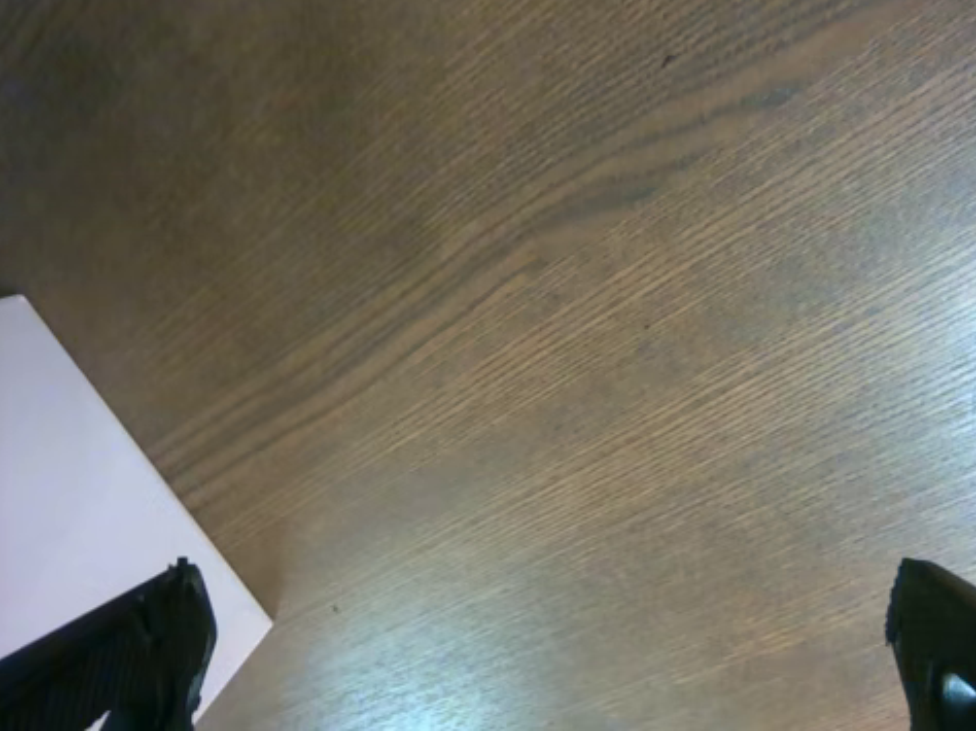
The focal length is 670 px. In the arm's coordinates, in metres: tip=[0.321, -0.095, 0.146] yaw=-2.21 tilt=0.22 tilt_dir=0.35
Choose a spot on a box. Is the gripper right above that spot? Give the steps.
Box: pixel (23, 484)
Spot straight below the gripper: (614, 325)
Gap right in the image ~ -0.216 m
Gap up in the image ~ -0.061 m
Image right, in the arm's axes = (cos(yaw), sin(yaw)) = (cos(-2.21), sin(-2.21)) = (-0.597, -0.803)
Image up, in the arm's axes = (-sin(yaw), cos(yaw)) = (0.803, -0.597)
Move = gap right * image right + gap up * image up = -0.216 * (-0.597, -0.803) + (-0.061) * (0.803, -0.597) = (0.080, 0.210) m
Target = tip + move = (0.321, -0.095) + (0.080, 0.210) = (0.401, 0.115) m
Length of the move = sqrt(0.080**2 + 0.210**2) = 0.225 m
Lined up (within 0.02 m)? 0.225 >= 0.02, so no
